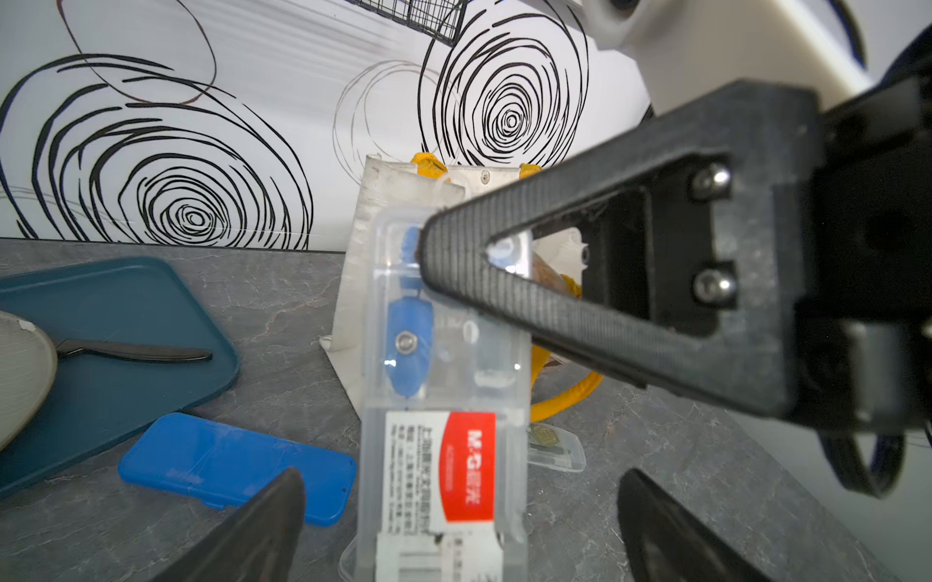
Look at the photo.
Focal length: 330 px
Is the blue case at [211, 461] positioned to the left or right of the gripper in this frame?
Left.
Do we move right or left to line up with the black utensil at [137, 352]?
Left.
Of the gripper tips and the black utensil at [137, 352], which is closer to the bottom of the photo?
The gripper tips.
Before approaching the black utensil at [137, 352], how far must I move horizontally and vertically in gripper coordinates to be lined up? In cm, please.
Left by 29.8 cm, then down by 9.1 cm.
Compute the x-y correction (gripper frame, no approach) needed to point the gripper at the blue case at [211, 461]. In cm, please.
Left by 19.1 cm, then down by 13.0 cm.
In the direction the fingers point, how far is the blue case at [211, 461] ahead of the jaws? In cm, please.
Approximately 10.4 cm.
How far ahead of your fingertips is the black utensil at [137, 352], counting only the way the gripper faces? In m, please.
Approximately 0.181 m.
